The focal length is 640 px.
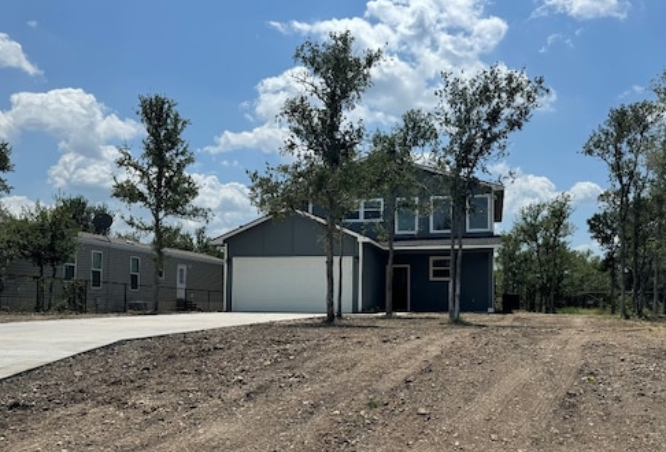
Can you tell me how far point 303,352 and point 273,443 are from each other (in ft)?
10.9

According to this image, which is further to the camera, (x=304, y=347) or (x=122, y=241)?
(x=122, y=241)

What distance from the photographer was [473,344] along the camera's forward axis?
30.7 feet

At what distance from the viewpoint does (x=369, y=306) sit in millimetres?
23719

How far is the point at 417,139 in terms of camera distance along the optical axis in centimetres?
1956

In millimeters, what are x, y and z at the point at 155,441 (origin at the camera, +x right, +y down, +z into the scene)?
(-1535, 1872, 5540)

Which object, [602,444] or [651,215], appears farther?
[651,215]

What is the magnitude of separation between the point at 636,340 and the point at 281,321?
7945mm

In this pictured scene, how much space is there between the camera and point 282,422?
227 inches

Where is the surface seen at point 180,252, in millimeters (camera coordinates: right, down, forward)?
(-7751, 1377, 32856)

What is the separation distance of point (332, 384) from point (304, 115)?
9309 mm

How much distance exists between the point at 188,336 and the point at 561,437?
23.3ft

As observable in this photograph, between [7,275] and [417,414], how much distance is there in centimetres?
2065

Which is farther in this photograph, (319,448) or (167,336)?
(167,336)

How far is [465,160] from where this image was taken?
1613 centimetres

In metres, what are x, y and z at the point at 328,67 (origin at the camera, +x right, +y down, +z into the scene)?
(-0.10, -3.65, 14.90)

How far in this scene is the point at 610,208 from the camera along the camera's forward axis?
26138 millimetres

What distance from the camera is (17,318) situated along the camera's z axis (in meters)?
16.1

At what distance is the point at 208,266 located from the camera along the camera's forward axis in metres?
35.5

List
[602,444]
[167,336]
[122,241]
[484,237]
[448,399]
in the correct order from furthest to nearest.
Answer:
1. [122,241]
2. [484,237]
3. [167,336]
4. [448,399]
5. [602,444]

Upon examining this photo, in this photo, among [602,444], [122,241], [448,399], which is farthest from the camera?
[122,241]

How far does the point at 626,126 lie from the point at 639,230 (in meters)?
6.28

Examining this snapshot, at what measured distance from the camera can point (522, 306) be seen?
38130 mm
